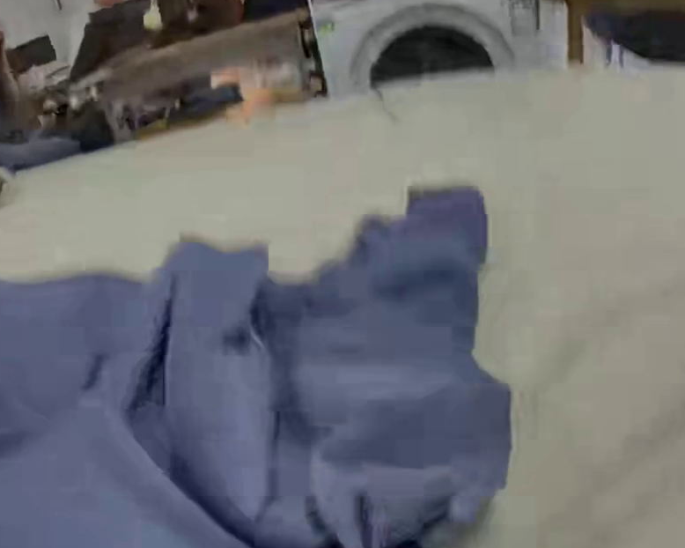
(1) what is distance between the point at (47, 129) and the point at (465, 137)
In centimeters, please. Roughly is fine. Leave out the unit.
Solution: 165
(2) what is distance between the point at (626, 119) and the point at (617, 370)
In centimeters, please. Roughly is fine. Leave out the unit.
Solution: 47
(3) what is distance between the point at (683, 240) and the point at (253, 542)
In centimeters, please. Roughly is fine. Leave out the unit.
Solution: 35
(4) The point at (253, 542) vs the point at (626, 119): is the first one nearer the camera? True or false?
Solution: True
(5) How far off is the point at (191, 59) from whoever took this picture? In centimeters, please. Roughly is fine. Leave out the unit.
Solution: 139
(6) Report the depth value at the point at (683, 240). In centimeters, please. Roughly is fine. Leave out the unit.
Solution: 32
(7) Could you check if the point at (47, 129) is closer to the camera than 210 centimetres? True or false?
Solution: True
